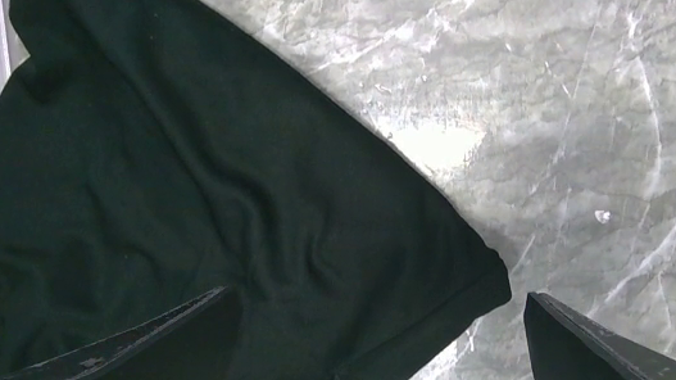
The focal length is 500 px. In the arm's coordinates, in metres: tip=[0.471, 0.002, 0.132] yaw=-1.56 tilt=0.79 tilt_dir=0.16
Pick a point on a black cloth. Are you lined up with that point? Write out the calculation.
Black cloth: pixel (185, 188)
Going straight down, the gripper lands at: (420, 259)
Offset right in the image ~ -0.121 m
Offset up in the image ~ 0.032 m
Image right, in the arm's axes = (cos(yaw), sin(yaw)) = (cos(-1.56), sin(-1.56)) = (0.011, -1.000)
Image up, in the arm's axes = (-sin(yaw), cos(yaw)) = (1.000, 0.011)
Move = offset right * image right + offset up * image up = -0.121 * (0.011, -1.000) + 0.032 * (1.000, 0.011) = (0.031, 0.121) m
Target = tip + move = (0.471, 0.002) + (0.031, 0.121) = (0.502, 0.123) m
Distance to move = sqrt(0.031**2 + 0.121**2) = 0.125 m
Lined up (within 0.02 m)? 0.125 >= 0.02, so no
